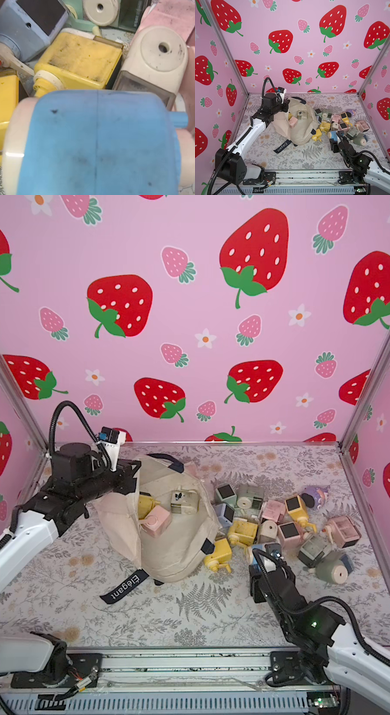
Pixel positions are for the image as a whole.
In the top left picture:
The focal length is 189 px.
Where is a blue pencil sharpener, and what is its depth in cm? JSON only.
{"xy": [95, 169], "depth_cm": 6.1}
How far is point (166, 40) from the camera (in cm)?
15.4
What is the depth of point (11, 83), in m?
0.181
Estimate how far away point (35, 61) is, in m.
0.258
